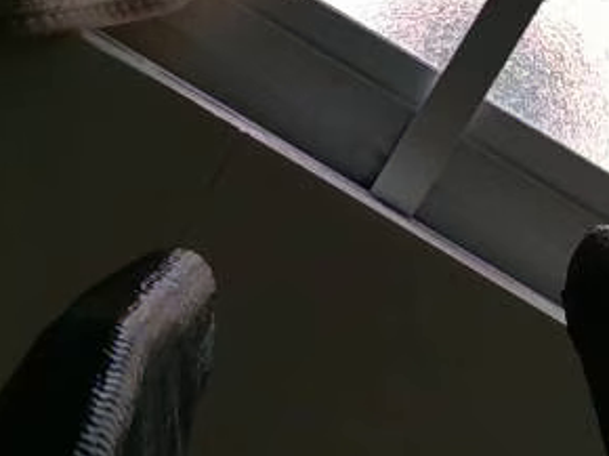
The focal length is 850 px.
- closer to viewer the point at (477, 204) vs the point at (586, 276): point at (586, 276)
- the point at (61, 190) z-depth (cm): 27.5
- the point at (425, 345) range from camera (cm): 27.2
- which farther the point at (232, 143) or the point at (158, 364): point at (232, 143)
- camera depth of the point at (473, 293) (cm): 26.9
